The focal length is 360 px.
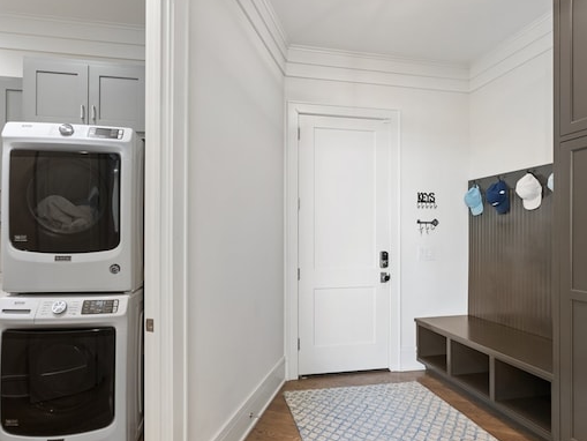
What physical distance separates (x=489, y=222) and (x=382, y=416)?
6.20 feet

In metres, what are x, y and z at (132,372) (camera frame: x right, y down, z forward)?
(-0.89, 0.83, 1.87)

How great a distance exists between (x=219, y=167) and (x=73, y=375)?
132cm

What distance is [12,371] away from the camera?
1703mm

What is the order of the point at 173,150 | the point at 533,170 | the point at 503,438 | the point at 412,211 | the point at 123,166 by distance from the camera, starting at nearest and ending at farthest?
1. the point at 173,150
2. the point at 123,166
3. the point at 503,438
4. the point at 533,170
5. the point at 412,211

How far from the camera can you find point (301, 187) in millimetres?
3110

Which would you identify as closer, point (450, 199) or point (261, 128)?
point (261, 128)

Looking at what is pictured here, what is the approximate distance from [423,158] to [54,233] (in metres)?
2.99

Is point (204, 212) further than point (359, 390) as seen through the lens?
No

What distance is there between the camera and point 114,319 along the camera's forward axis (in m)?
1.78

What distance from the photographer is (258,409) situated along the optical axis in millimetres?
2400

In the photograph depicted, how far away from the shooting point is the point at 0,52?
249cm

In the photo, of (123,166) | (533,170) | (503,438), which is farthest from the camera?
(533,170)

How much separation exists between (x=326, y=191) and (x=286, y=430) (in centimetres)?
188

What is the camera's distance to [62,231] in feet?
5.93

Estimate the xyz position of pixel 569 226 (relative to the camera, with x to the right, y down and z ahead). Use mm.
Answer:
(1429, 35, 1931)

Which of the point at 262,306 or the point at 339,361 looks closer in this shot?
the point at 262,306

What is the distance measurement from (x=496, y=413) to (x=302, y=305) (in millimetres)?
1560

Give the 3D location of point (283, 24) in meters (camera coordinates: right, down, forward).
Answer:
(-0.09, -1.50, 2.78)

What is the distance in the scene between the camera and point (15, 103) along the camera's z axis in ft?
7.55

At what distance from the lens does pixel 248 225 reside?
2.27 meters

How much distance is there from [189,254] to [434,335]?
2.56m

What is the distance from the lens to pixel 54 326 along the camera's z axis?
1732 mm
